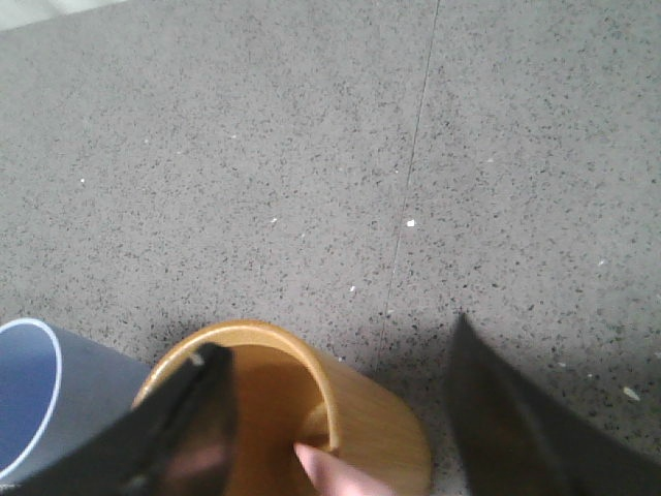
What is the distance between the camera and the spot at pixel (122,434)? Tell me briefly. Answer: Looks like 0.077 meters.
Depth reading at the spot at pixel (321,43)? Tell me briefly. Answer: The depth is 0.426 meters.
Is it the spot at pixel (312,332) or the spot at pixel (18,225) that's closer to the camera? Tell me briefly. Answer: It's the spot at pixel (312,332).
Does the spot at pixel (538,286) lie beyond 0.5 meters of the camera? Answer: No
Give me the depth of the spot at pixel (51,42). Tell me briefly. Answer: Depth: 0.613 meters.
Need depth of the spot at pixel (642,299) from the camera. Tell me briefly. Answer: Looks like 0.254 meters.
